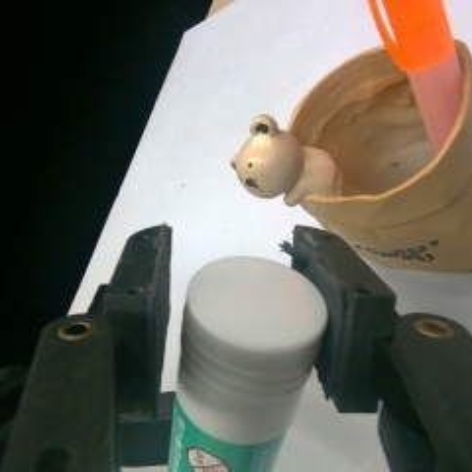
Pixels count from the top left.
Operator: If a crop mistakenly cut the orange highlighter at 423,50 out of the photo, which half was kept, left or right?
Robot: left
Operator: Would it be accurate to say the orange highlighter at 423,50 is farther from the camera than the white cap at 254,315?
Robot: yes
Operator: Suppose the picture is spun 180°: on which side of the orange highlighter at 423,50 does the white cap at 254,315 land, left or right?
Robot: right
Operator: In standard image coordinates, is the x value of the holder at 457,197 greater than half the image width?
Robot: yes
